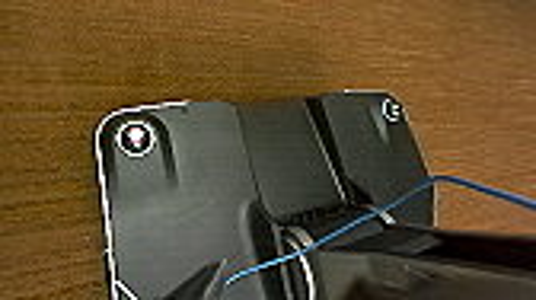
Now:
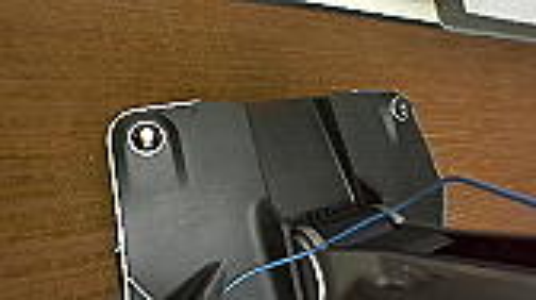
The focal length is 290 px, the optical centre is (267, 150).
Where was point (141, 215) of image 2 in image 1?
[131, 216]
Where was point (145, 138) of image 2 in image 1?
[134, 139]
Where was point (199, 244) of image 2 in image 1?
[189, 244]
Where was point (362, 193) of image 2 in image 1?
[352, 192]
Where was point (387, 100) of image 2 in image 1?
[378, 100]
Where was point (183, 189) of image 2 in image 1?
[174, 190]
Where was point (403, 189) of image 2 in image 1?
[393, 189]
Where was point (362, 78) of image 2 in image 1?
[354, 77]
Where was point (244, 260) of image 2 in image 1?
[235, 260]
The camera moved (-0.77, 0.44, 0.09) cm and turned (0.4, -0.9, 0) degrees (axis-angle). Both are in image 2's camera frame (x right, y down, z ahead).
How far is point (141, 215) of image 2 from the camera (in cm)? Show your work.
In image 1: (131, 216)
Lens distortion: small
Corrected for the turn = (131, 216) rotated by (-0.4, 0.9, 0) degrees = (136, 218)
Shift in x = 136 − 141 = -5 px, too small to triangulate
Depth by eye ≈ 41.8 cm
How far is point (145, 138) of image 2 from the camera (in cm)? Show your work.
In image 1: (134, 139)
Lens distortion: small
Corrected for the turn = (134, 139) rotated by (-0.4, 0.9, 0) degrees = (140, 141)
Shift in x = 140 − 145 = -5 px, too small to triangulate
Depth by eye ≈ 43.5 cm
